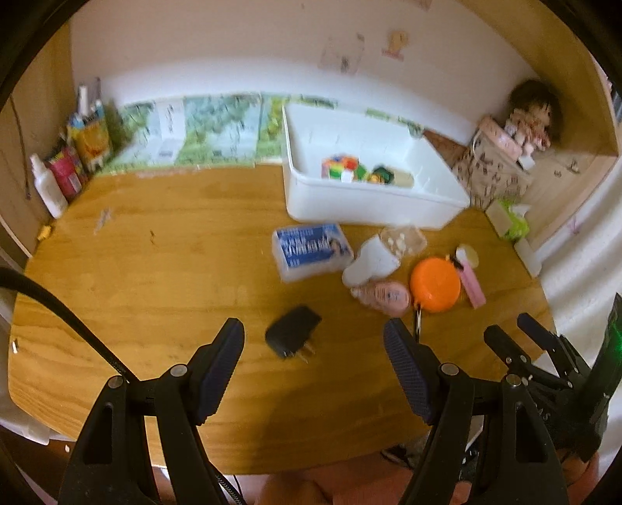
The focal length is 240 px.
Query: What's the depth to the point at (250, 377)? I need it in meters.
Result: 0.217
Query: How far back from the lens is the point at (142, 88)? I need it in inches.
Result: 10.9
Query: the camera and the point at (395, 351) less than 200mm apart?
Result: yes
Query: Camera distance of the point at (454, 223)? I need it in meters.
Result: 0.438
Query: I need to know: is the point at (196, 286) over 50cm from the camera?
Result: no
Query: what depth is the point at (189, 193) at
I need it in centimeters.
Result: 32.7
